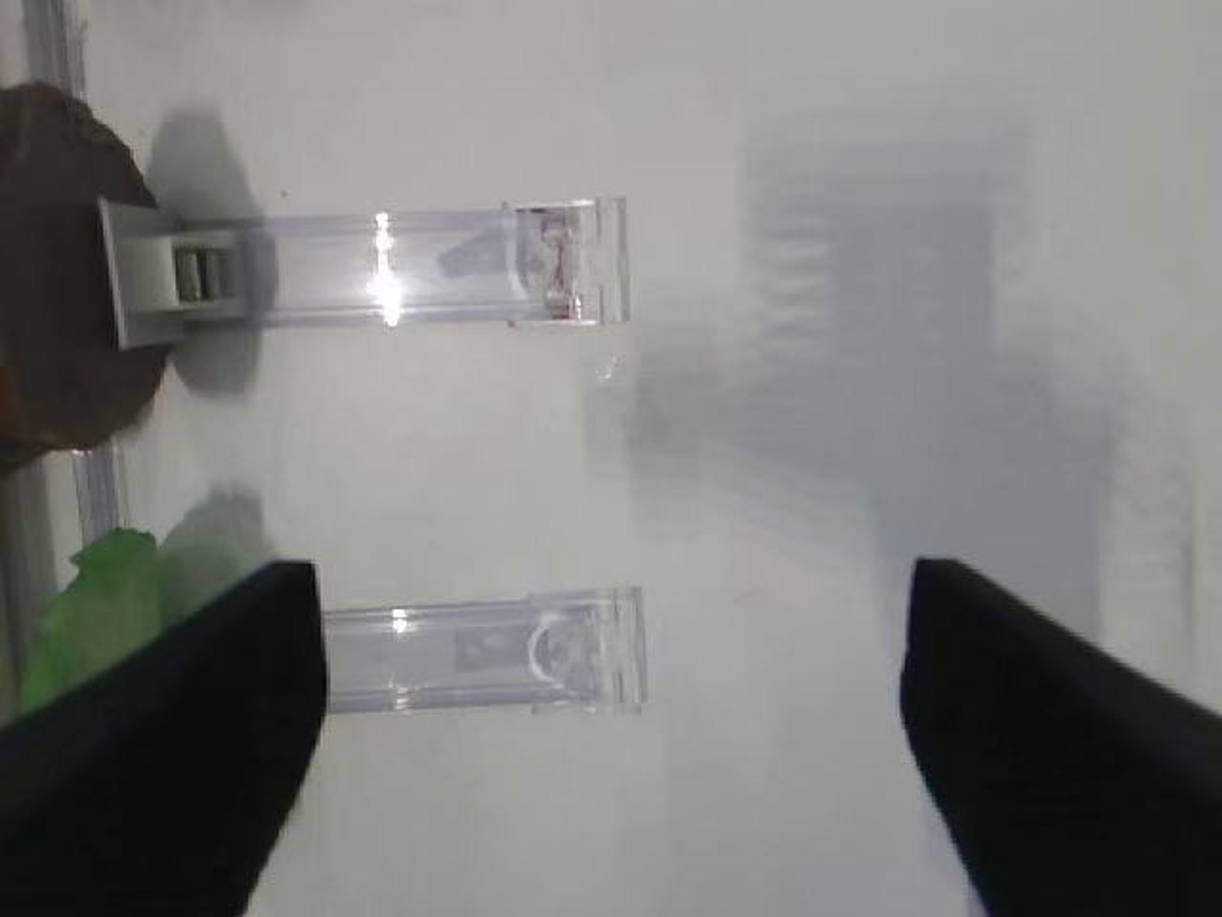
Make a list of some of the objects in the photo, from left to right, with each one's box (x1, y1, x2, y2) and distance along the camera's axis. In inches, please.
brown round object: [0, 84, 168, 466], 9.0 in
green leafy object: [19, 529, 164, 714], 9.8 in
clear plastic holder: [99, 199, 628, 348], 9.8 in
clear plastic holder: [325, 588, 647, 713], 12.1 in

